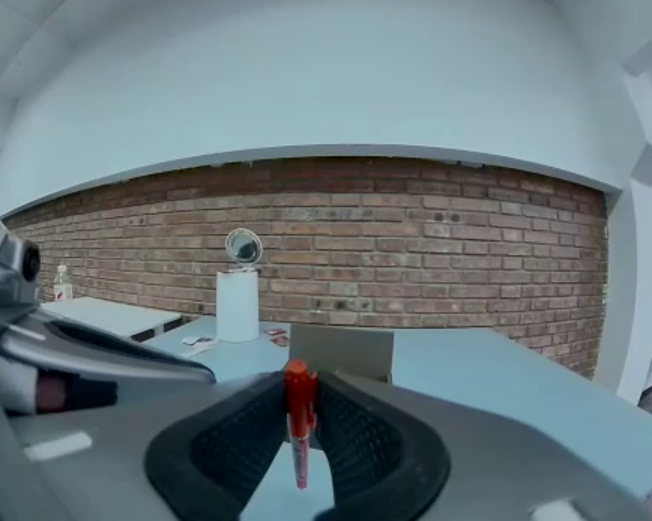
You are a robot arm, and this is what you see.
1. Give the pixel coordinates of a red pen.
298,418
